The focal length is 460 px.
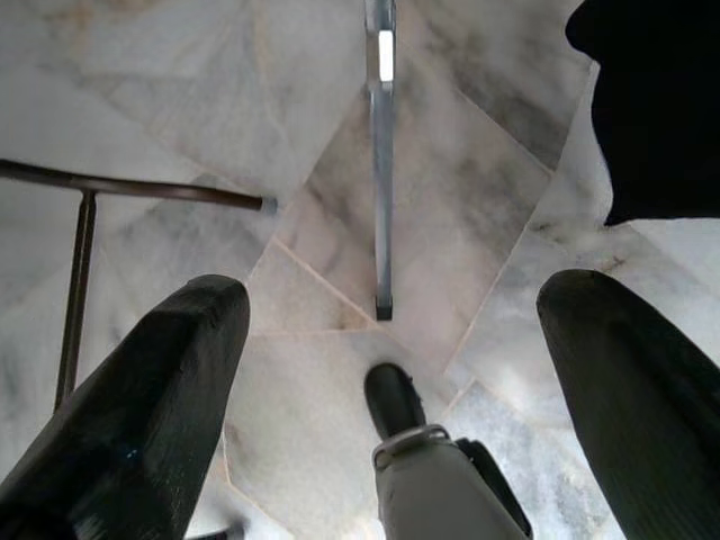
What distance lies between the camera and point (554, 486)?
24.75 inches

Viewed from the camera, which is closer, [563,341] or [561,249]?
[563,341]

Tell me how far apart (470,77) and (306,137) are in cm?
25.6

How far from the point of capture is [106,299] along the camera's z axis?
2.145 feet

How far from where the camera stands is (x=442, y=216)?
654mm

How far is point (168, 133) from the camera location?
0.670 meters

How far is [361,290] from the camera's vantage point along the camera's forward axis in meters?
0.648

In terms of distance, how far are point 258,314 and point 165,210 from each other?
203 mm

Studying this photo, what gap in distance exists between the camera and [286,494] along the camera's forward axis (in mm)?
631

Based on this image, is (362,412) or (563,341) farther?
(362,412)

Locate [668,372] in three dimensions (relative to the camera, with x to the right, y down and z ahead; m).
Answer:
(0.044, 0.015, 0.065)

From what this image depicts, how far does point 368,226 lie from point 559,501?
18.29 inches

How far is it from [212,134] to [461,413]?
538 mm

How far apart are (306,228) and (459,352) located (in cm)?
27.9

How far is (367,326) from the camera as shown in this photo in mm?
644

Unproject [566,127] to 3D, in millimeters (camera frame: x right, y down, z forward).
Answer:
(293, -207, 659)

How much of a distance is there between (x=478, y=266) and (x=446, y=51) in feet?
1.048

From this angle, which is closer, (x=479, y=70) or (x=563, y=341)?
(x=563, y=341)

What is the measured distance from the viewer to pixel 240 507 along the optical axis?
0.631m

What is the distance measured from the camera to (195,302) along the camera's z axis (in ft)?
0.262

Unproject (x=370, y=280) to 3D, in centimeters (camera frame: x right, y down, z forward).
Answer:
(0.9, 1.5, 64.9)
